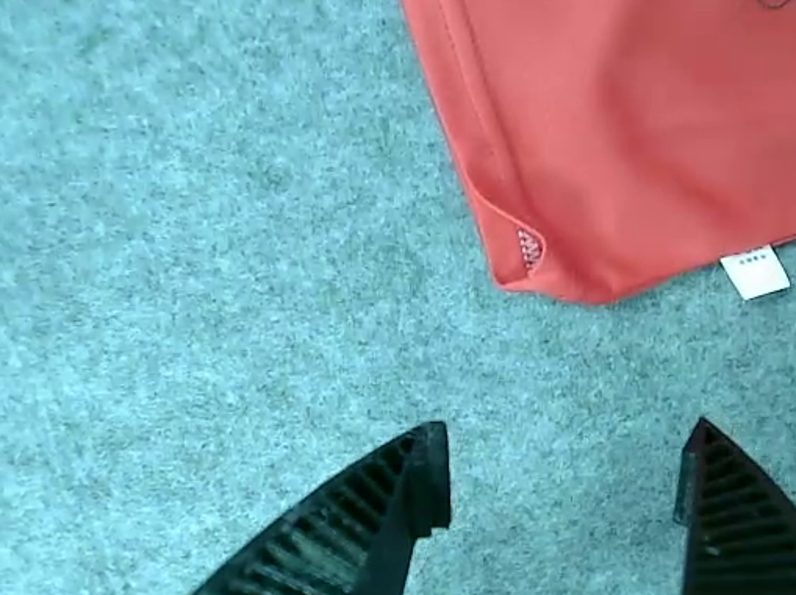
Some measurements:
Need depth of the small white tag from the camera. 21.9 centimetres
I'm curious how wide the small white tag is. 1.6 centimetres
